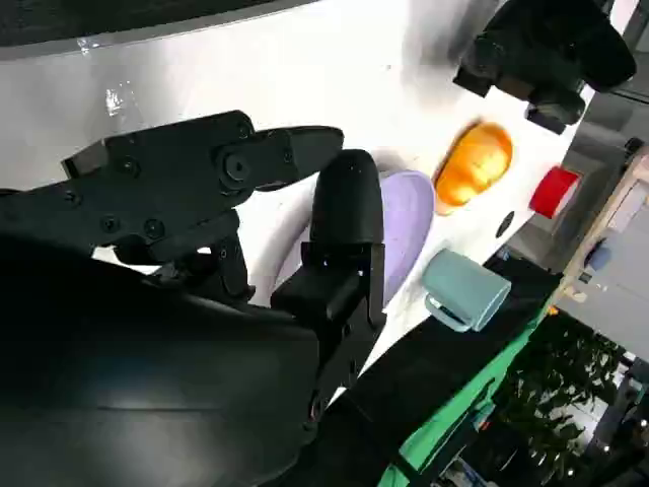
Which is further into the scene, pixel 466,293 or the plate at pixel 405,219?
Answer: pixel 466,293
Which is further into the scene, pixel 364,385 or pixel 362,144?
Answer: pixel 364,385
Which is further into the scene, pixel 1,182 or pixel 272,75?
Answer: pixel 272,75
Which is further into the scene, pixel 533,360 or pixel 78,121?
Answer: pixel 533,360
